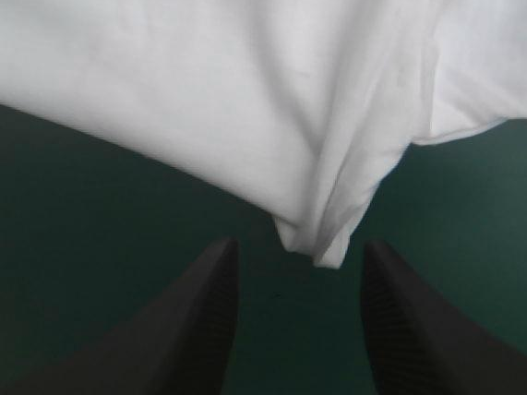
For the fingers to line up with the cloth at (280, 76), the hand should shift 0.006 m left.
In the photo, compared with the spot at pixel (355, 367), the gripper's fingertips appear higher.
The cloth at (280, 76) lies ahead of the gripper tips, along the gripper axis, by 0.051 m.
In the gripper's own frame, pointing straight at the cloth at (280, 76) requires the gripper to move up.
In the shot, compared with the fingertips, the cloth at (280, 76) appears higher.
